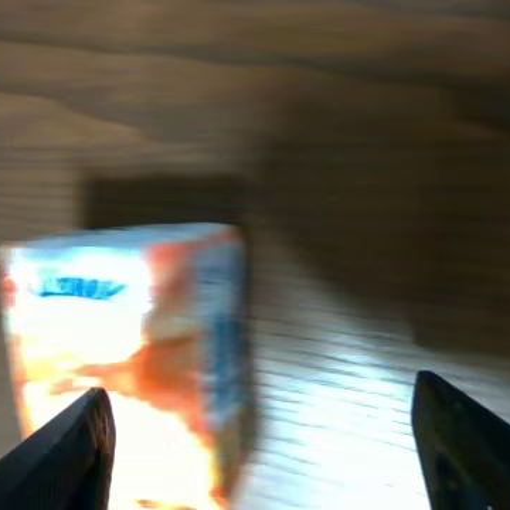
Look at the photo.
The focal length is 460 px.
What's the distance from the claw tips to the orange box @ (122, 303) (m)? Reply in plain English. It measures 0.036 m.
